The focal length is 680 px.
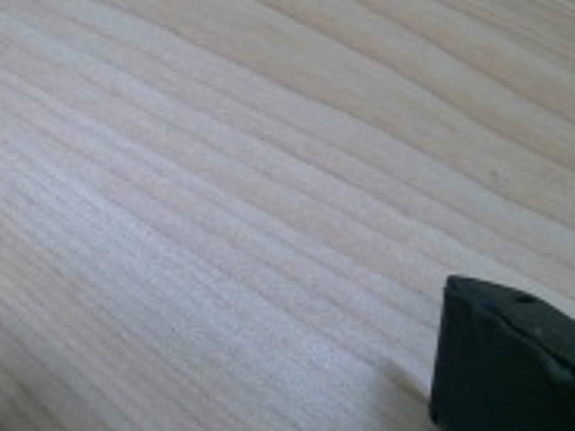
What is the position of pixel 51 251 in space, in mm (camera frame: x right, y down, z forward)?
(-41, 6, 115)

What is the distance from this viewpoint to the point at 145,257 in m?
0.117

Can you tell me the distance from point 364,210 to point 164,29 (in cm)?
6.0

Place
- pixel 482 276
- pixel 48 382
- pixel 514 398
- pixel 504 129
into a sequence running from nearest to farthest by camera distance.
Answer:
pixel 514 398 → pixel 48 382 → pixel 482 276 → pixel 504 129

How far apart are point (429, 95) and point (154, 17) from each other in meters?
0.061

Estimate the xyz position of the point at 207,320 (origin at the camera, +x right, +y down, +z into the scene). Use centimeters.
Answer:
(-1.3, 1.8, 11.3)

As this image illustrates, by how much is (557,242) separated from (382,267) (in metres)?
0.033

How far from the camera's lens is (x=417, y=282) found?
0.124 meters

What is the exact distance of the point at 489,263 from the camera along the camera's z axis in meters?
0.129

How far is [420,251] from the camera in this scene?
0.420ft

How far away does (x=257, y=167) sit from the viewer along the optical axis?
0.436 ft

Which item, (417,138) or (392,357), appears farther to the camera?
(417,138)

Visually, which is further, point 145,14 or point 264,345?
point 145,14

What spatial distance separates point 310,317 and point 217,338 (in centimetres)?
1.6

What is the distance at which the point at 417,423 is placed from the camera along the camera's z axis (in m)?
0.109

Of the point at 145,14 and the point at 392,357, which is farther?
the point at 145,14

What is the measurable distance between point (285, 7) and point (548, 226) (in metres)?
0.072

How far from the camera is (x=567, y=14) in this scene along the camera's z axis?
0.561 ft

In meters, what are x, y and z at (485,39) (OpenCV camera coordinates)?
(0.042, -0.038, 0.163)

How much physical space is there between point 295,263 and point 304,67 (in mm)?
48

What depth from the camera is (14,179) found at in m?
0.122

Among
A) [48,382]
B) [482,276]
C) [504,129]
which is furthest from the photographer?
[504,129]

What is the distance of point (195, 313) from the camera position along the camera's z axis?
0.113m
